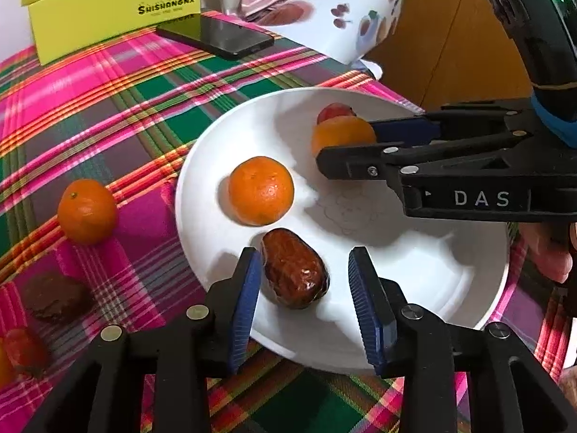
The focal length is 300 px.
gripper opening for the mandarin at (260, 189) (mm) = 33
sensor-to-brown date at (294, 269) distance (mm) = 121
